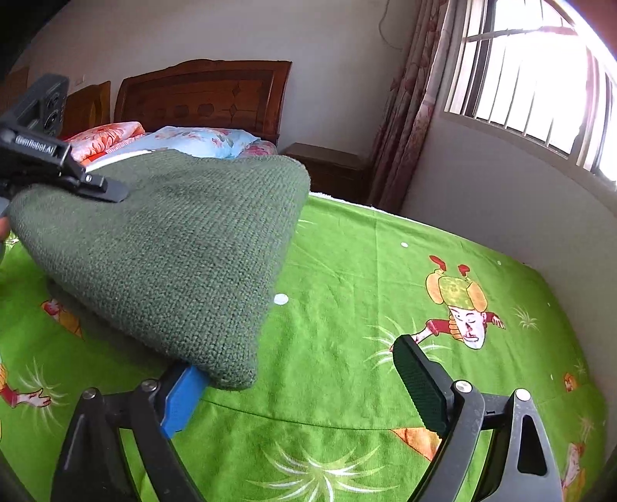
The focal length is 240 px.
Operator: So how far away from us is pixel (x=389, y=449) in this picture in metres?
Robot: 0.110 m
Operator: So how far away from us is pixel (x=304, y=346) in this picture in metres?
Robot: 0.161 m
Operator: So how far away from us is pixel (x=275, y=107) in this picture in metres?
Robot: 1.276 m
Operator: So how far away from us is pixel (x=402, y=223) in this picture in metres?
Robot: 0.328 m
